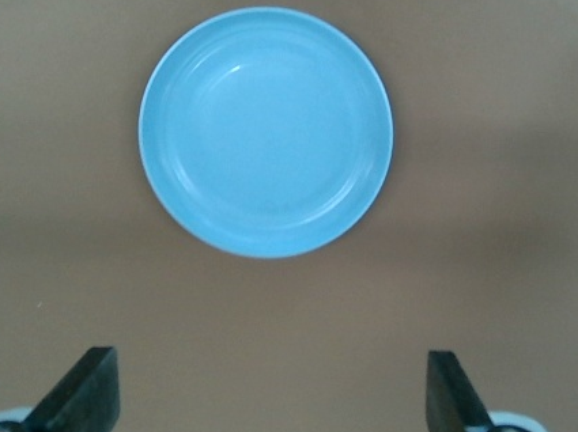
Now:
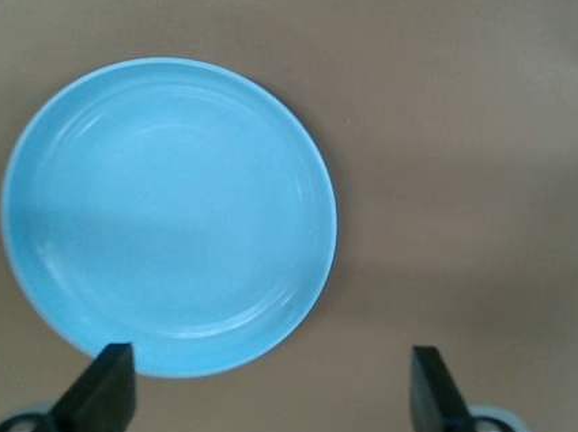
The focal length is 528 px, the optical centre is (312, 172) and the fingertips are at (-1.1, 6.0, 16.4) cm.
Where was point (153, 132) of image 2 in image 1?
[244, 69]
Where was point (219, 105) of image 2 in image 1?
[292, 41]
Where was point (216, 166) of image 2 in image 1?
[294, 91]
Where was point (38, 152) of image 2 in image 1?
[161, 92]
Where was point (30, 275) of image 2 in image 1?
[163, 189]
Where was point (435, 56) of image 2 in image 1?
out of view
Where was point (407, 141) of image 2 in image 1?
[438, 55]
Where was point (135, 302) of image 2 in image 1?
[243, 206]
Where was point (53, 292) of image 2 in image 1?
[181, 203]
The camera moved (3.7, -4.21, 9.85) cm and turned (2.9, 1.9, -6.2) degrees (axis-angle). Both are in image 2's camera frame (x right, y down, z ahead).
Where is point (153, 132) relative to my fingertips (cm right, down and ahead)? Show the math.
In image 1: (244, 69)
Lens distortion: small
With the camera's turn undone = (244, 69) rotated by (-2.9, -1.9, 6.2) degrees = (237, 88)
Disparity in x = 237 - 153 = 84 px
Pixels from centre = 237 - 312 = -75 px
Depth = (focal length * move right - pixels from centre * move ahead) / disparity = (528 * 3.7 - (-75) * 9.85) / 84 = (1953.6 - (-738.75)) / 84 = 2692.35 / 84 = 32.1 cm
Right of the camera = (x - centre x) * depth / focal length = (153 - 312) * 32.1 / 528 = -9.7 cm
Down from the camera = (y - centre y) * depth / focal length = (132 - 172) * 32.1 / 528 = -2.4 cm
Offset = (right, down, depth) - fingertips = (-9.7, -2.4, 32.1) - (-1.1, 6.0, 16.4) = (-8.6, -8.4, 15.7) cm
Between the fingers? no
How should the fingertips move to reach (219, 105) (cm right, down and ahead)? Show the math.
In image 1: (292, 41)
Lens distortion: small
With the camera's turn undone = (292, 41) rotated by (-2.9, -1.9, 6.2) degrees = (287, 67)
Disparity in x = 287 - 219 = 68 px
Pixels from centre = 287 - 312 = -25 px
Depth = (focal length * move right - pixels from centre * move ahead) / disparity = (528 * 3.7 - (-25) * 9.85) / 68 = (1953.6 - (-246.25)) / 68 = 2199.85 / 68 = 32.4 cm
Right of the camera = (x - centre x) * depth / focal length = (219 - 312) * 32.4 / 528 = -5.7 cm
Down from the camera = (y - centre y) * depth / focal length = (105 - 172) * 32.4 / 528 = -4.1 cm
Offset = (right, down, depth) - fingertips = (-5.7, -4.1, 32.4) - (-1.1, 6.0, 16.4) = (-4.6, -10.1, 16.0) cm
Between the fingers? no
